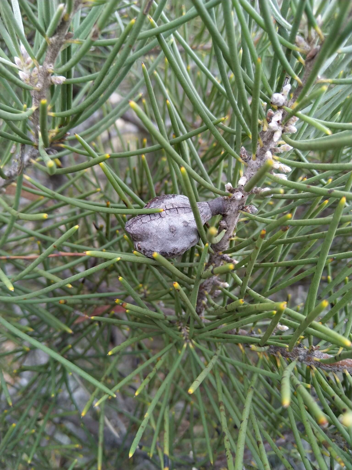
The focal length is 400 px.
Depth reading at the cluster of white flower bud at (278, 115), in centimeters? About 10.9 centimetres.
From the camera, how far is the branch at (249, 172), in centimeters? Looks like 12.0 centimetres.
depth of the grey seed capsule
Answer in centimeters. 11.3 centimetres, roughly.
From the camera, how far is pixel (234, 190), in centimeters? Looks like 12.4 centimetres.
